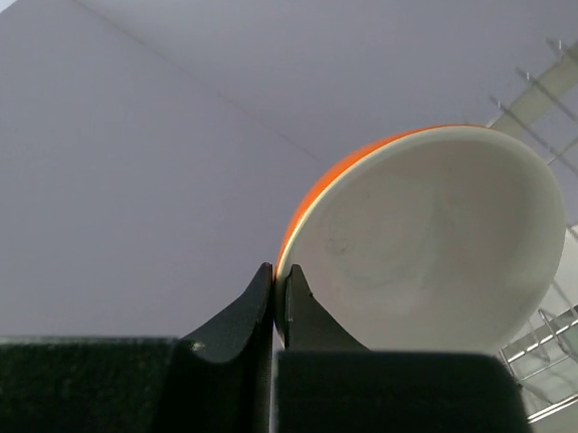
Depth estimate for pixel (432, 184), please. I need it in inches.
6.6 inches
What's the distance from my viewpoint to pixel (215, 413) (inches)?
2.0 inches
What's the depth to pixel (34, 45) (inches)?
20.8 inches
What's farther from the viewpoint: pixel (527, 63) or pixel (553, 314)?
pixel (553, 314)
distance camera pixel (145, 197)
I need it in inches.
20.9 inches
